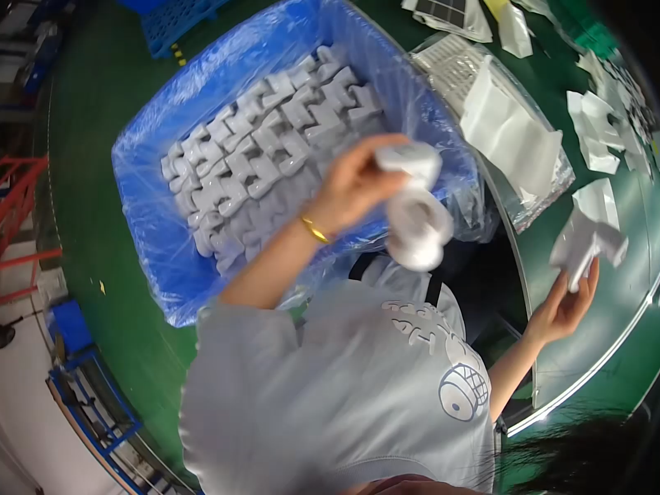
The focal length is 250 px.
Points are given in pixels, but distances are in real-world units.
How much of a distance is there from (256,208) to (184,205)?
22.4 centimetres

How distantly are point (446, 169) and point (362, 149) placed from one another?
0.196 metres

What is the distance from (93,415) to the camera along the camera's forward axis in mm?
1230

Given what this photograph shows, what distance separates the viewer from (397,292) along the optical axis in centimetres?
41.1

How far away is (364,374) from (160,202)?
68.1 centimetres

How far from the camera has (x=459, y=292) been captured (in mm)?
592

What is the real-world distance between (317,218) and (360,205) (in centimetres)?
4.8

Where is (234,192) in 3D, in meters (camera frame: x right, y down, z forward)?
(-0.252, -0.152, 0.637)

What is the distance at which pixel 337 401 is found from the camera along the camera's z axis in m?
0.157

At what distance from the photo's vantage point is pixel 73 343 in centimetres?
154.1

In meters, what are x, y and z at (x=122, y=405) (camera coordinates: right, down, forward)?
(-2.009, 1.567, 1.491)

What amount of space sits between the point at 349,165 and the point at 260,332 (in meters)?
0.187

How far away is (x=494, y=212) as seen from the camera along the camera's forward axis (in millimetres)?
397

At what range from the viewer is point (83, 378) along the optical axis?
132.1 cm

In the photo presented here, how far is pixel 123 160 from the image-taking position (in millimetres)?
486

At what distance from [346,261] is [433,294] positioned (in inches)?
7.06

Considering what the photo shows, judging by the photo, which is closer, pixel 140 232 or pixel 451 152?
pixel 451 152

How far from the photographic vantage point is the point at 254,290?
30.1 cm

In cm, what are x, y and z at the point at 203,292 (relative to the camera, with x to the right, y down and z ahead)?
(-30.4, 10.8, 55.2)
